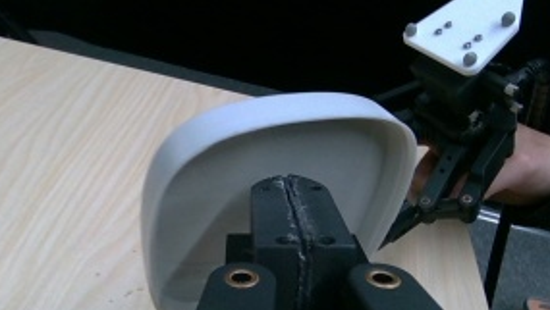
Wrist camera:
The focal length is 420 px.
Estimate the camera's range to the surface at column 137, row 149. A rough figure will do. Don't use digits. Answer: thirty-five centimetres
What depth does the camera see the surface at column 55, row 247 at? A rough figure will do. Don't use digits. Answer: twenty-six centimetres
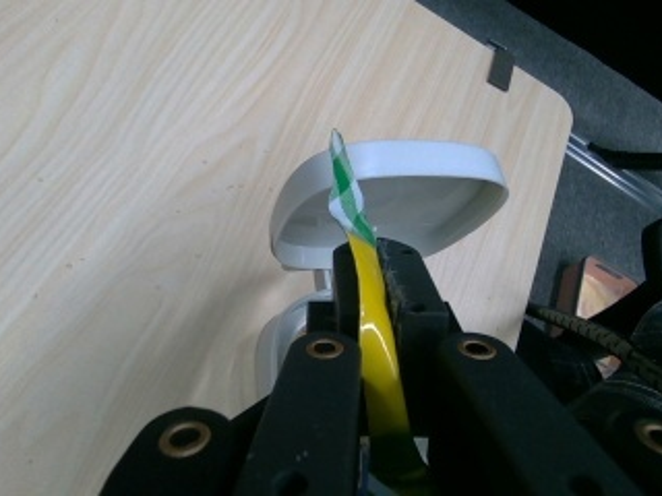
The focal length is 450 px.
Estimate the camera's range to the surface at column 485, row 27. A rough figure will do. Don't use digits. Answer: one hundred thirty-six centimetres
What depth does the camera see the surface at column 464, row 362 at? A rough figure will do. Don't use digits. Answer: seven centimetres
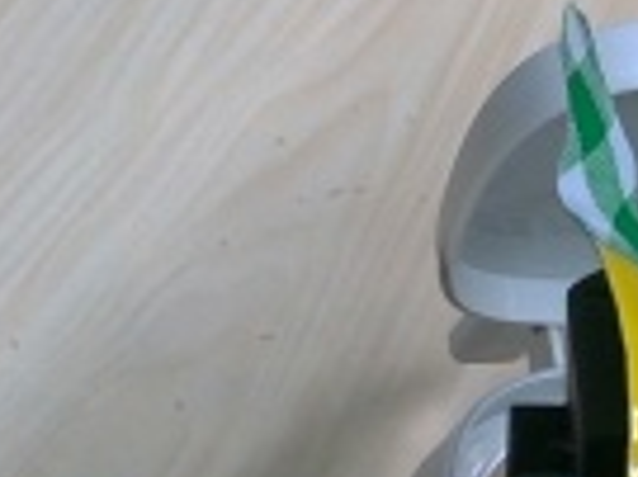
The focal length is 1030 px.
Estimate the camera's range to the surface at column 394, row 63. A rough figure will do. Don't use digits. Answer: thirty-five centimetres
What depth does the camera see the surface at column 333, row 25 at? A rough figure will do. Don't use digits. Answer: thirty-five centimetres
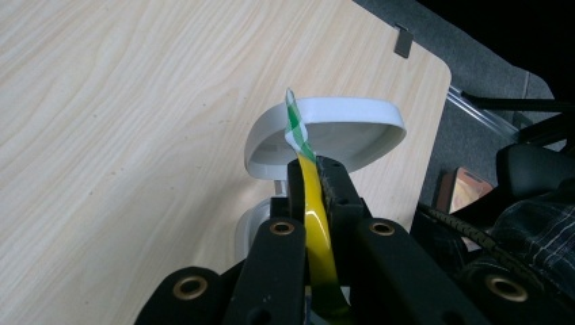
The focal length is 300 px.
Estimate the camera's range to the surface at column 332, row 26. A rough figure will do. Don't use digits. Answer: thirty-seven centimetres
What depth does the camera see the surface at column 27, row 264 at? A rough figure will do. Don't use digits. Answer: twenty-two centimetres
